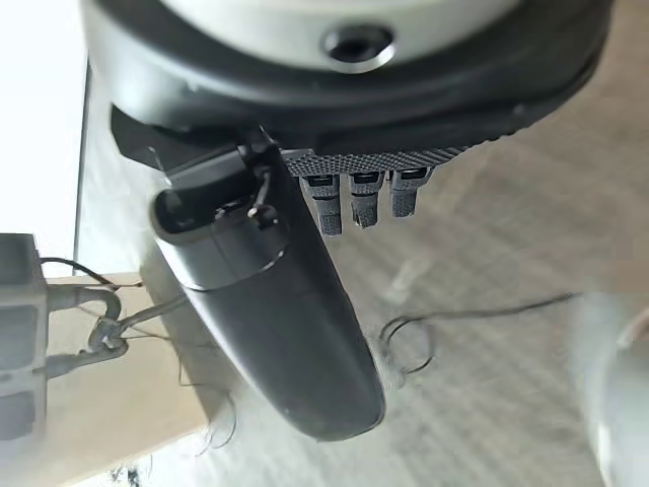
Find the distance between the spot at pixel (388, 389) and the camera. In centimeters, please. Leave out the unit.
74

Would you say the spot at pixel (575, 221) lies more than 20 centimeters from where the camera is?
yep

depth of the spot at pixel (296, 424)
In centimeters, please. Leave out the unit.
9

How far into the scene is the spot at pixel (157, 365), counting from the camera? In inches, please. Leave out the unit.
56

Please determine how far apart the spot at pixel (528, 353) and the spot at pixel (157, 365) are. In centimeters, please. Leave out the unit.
148

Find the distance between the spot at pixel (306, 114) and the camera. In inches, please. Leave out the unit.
2

